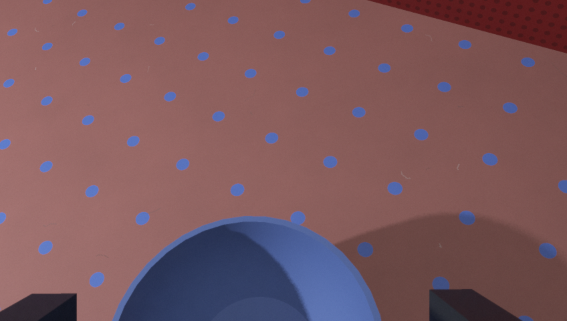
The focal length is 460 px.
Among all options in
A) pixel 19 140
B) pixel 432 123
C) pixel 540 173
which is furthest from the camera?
pixel 19 140

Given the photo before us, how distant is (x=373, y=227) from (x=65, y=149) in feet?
0.72

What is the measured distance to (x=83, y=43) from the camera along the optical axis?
1.243 ft

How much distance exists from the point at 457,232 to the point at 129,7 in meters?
0.32

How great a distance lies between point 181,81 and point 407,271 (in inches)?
8.27

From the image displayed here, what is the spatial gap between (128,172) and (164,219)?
0.151 feet

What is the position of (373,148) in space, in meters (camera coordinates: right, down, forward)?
(0.058, -0.008, 0.294)

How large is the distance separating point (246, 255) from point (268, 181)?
6.2cm

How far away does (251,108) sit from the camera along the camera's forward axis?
0.32m

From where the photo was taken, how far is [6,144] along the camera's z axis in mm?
331

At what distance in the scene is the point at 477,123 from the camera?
11.64 inches

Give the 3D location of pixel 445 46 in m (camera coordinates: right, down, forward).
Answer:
(0.118, -0.083, 0.333)

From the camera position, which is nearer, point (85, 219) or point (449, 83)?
point (85, 219)

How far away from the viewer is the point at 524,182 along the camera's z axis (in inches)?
10.65

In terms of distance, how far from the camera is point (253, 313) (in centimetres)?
24.4

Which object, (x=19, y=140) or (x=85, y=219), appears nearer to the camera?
(x=85, y=219)

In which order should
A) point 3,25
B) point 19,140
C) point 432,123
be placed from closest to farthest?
1. point 432,123
2. point 19,140
3. point 3,25

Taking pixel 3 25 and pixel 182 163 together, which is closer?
pixel 182 163

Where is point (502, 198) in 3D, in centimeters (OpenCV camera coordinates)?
(12.8, 2.2, 26.7)

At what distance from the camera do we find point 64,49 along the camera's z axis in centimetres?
37.8

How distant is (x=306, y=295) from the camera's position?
0.782 feet

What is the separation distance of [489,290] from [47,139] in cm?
30.4

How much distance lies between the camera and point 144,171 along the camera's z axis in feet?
1.00
